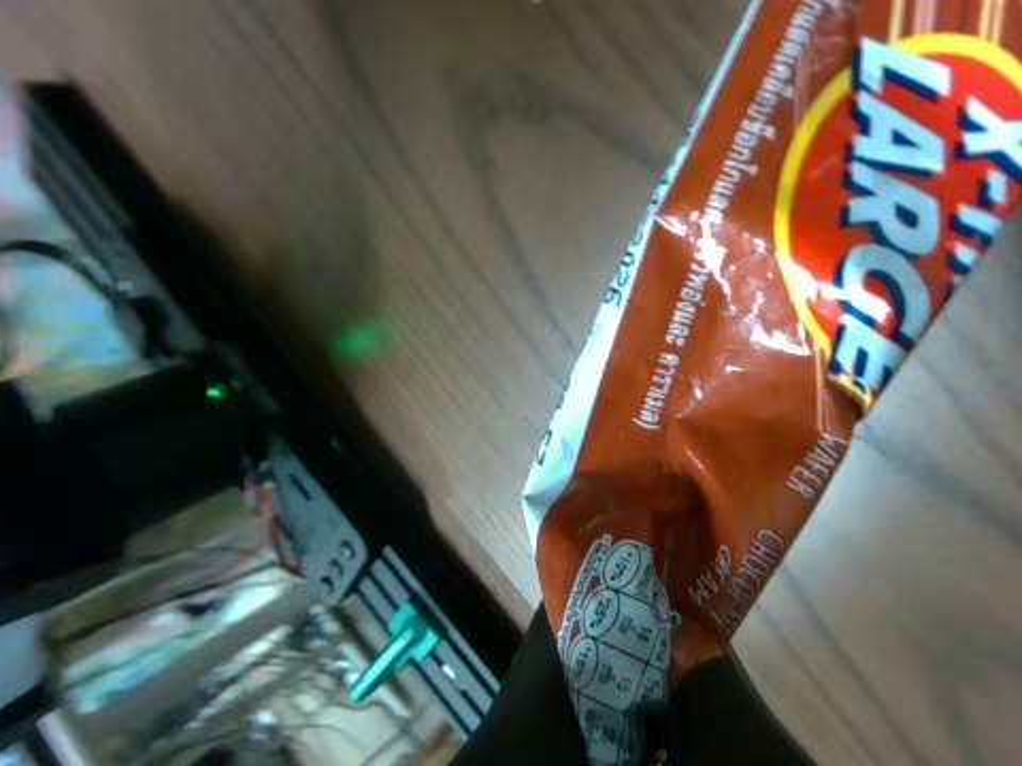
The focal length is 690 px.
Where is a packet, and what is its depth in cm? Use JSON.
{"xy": [891, 107], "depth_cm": 6.5}
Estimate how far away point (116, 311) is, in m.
0.35
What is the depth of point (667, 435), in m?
0.08
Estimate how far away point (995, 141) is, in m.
0.06
